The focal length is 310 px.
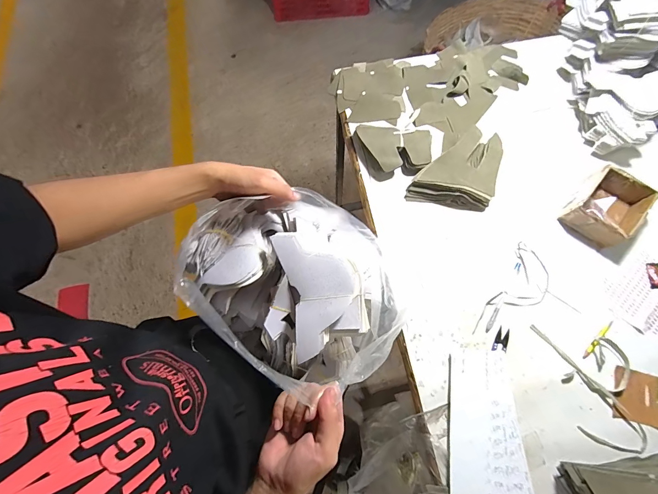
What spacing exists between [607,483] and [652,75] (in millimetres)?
736

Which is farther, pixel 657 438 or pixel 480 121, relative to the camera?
pixel 480 121

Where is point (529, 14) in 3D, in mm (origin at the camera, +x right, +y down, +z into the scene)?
(848, -981, 1331)

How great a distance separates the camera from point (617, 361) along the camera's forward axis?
54.5 cm

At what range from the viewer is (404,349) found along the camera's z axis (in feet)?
1.830

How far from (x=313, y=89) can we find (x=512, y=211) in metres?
1.624

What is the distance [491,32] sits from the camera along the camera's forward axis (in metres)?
1.426

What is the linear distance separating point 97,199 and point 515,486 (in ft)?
2.320

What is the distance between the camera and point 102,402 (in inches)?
9.72

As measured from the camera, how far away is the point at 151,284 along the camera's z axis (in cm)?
150.2

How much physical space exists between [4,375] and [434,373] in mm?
537

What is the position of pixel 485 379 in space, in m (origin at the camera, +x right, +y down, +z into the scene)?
(0.265, 0.224, 0.535)

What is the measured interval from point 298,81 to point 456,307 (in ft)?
5.939

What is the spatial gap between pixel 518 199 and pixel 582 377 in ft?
1.123

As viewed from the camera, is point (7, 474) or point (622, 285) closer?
point (7, 474)

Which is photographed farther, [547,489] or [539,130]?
[539,130]

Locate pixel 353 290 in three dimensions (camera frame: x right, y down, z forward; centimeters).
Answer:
(3.3, 5.9, 42.6)

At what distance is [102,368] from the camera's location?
27.8 centimetres

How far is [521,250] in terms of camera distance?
2.012 ft

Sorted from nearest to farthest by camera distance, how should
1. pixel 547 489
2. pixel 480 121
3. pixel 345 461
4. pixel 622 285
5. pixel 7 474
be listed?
pixel 7 474 → pixel 547 489 → pixel 622 285 → pixel 480 121 → pixel 345 461

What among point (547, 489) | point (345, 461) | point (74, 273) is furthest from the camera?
point (74, 273)

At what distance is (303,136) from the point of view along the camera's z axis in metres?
1.753

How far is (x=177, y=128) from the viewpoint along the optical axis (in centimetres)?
188.3
